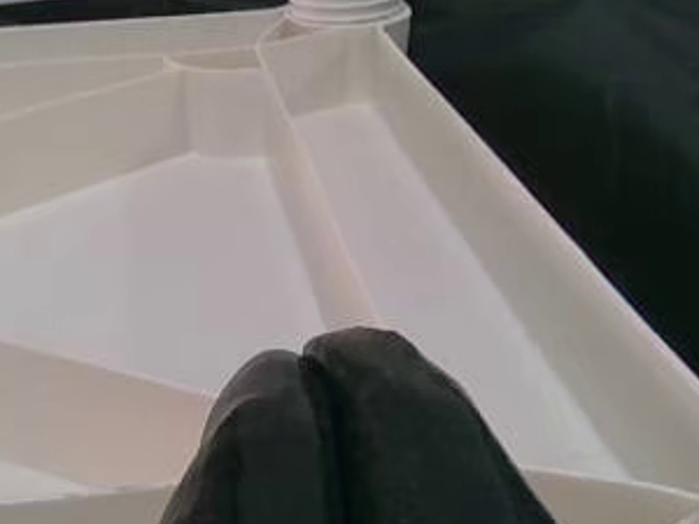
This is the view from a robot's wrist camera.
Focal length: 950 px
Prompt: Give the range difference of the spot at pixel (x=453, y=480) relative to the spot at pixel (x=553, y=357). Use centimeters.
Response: Close to -15.3 cm.

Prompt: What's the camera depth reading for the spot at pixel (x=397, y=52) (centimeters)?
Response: The spot at pixel (x=397, y=52) sits about 37.3 cm away.

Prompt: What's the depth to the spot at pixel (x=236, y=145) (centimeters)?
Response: Maybe 36.7 cm.

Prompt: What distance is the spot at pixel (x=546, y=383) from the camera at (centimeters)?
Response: 21.8 cm, roughly.

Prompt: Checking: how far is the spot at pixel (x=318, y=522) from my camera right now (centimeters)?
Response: Its depth is about 6.5 cm.

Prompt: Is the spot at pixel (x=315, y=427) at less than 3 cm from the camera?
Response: No

